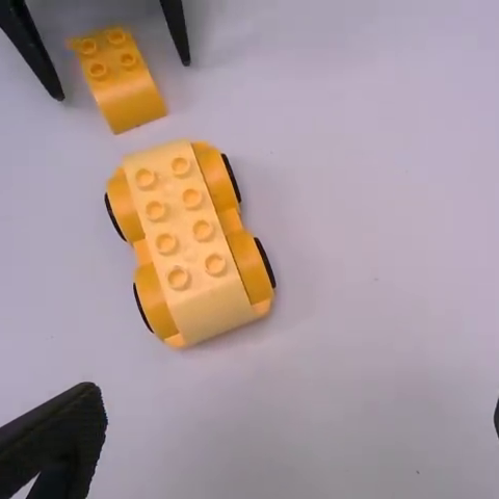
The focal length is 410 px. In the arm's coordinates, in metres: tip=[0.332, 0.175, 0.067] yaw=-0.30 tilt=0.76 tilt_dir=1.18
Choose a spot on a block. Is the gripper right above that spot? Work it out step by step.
Block: pixel (115, 72)
Where the gripper would land: (282, 393)
Error right in the image: about -0.090 m
Error up in the image: about 0.164 m
Image right, in the arm's axes = (cos(yaw), sin(yaw)) = (cos(-0.30), sin(-0.30)) = (0.955, -0.296)
Image up, in the arm's axes = (-sin(yaw), cos(yaw)) = (0.296, 0.955)
Move = error right * image right + error up * image up = -0.090 * (0.955, -0.296) + 0.164 * (0.296, 0.955) = (-0.037, 0.183) m
New position = tip + move = (0.332, 0.175) + (-0.037, 0.183) = (0.295, 0.358) m
Distance to move = sqrt((-0.037)^2 + 0.183^2) = 0.187 m
Lined up (within 0.02 m)? 0.187 >= 0.02, so no
